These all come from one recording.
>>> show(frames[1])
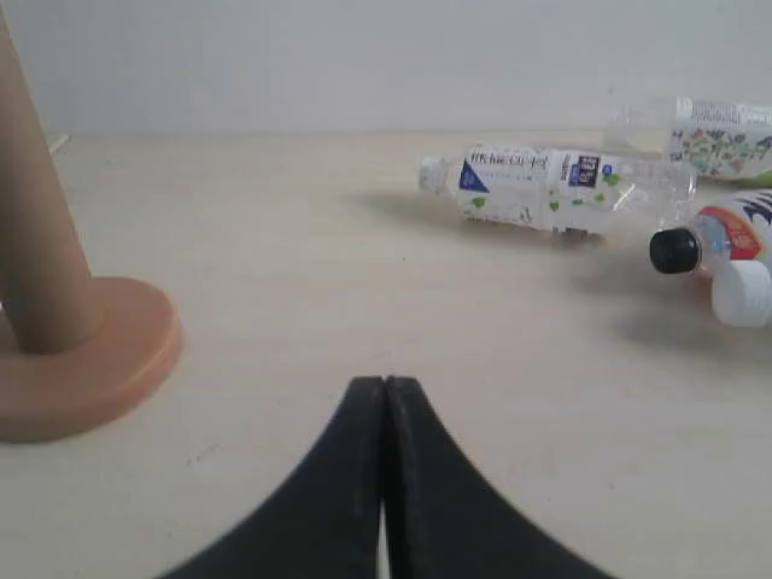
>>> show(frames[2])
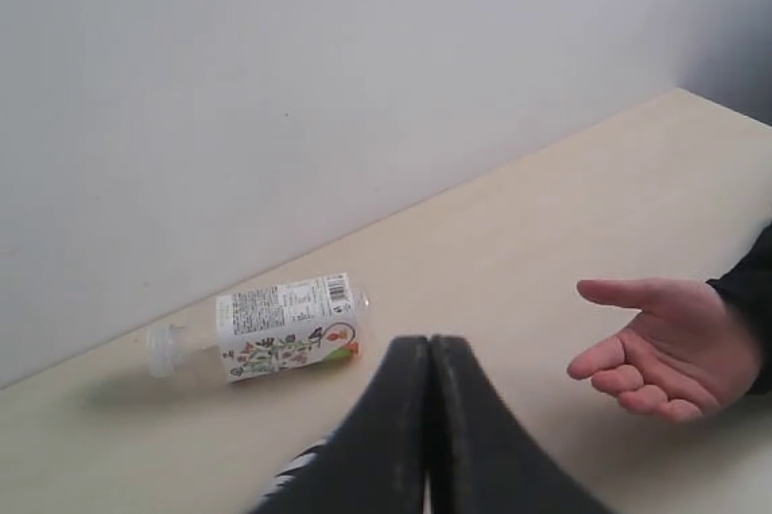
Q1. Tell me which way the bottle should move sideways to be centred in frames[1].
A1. left

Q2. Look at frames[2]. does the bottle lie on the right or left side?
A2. left

